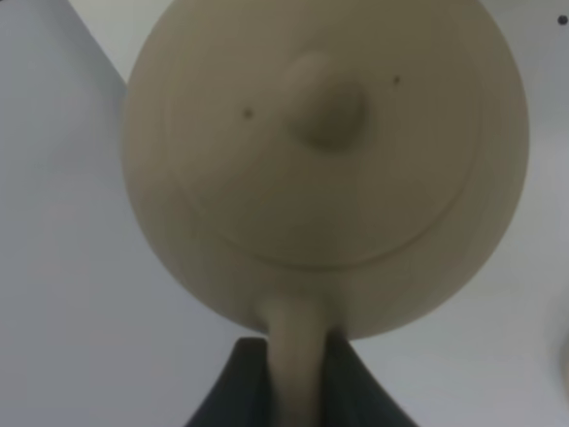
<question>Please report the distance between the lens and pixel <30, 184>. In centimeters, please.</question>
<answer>27.5 cm</answer>
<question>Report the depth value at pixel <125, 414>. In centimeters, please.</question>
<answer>30.7 cm</answer>
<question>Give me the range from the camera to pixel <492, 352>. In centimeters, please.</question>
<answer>26.3 cm</answer>
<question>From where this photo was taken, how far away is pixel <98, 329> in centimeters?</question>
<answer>29.5 cm</answer>
